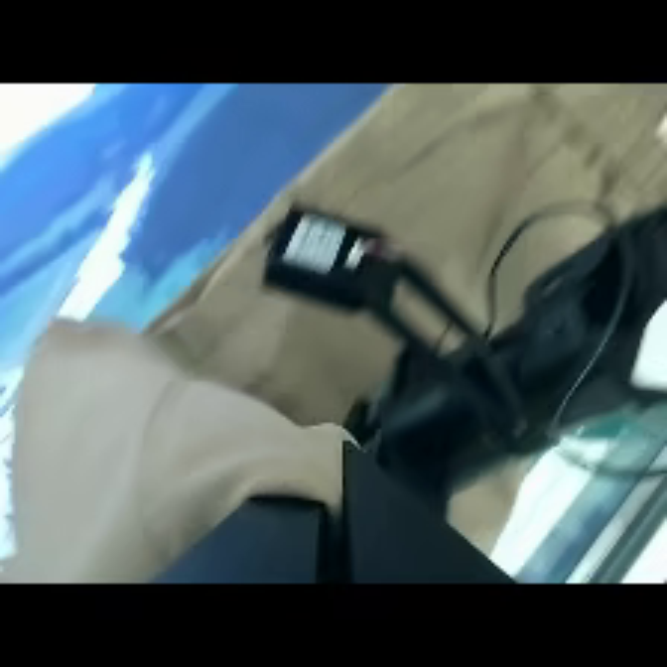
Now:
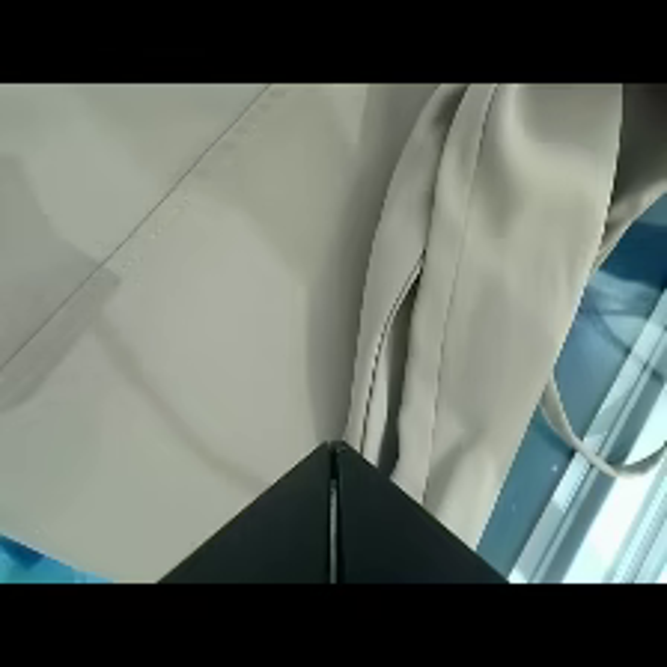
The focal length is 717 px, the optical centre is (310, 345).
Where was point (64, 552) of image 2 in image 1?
[310, 408]
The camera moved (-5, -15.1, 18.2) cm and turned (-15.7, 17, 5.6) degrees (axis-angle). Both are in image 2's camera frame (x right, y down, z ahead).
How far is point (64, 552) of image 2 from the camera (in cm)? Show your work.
In image 1: (310, 408)
Lens distortion: small
With the camera's turn undone = (310, 408) rotated by (15.7, -17, -5.6) degrees = (85, 218)
Disparity in y = 218 - 552 = -334 px
Pixels from centre = 218 - 345 = -127 px
Depth = (focal length * move down - pixels from centre * move ahead) / disparity = (717 * (-15.1) - (-127) * 18.2) / (-334) = (-10826.7 - (-2311.4)) / (-334) = -8515.3 / (-334) = 25.5 cm
